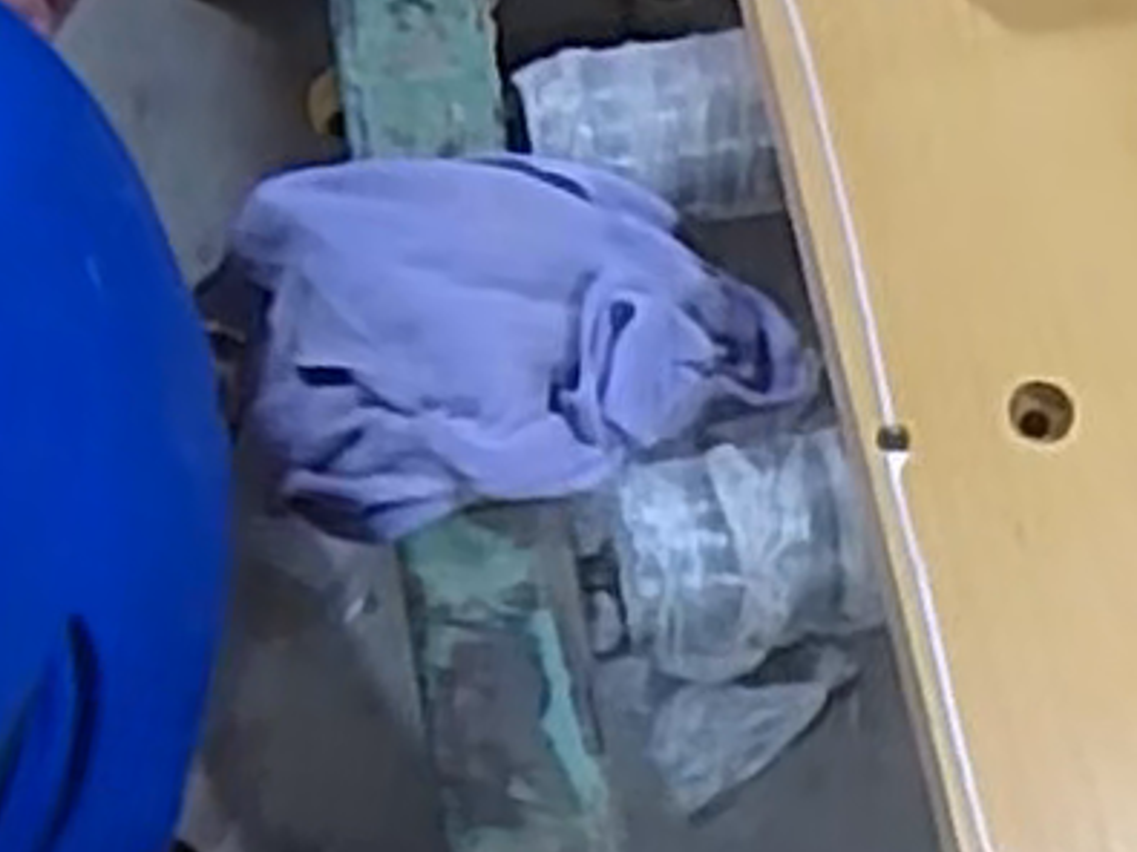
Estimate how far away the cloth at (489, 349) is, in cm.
65.9
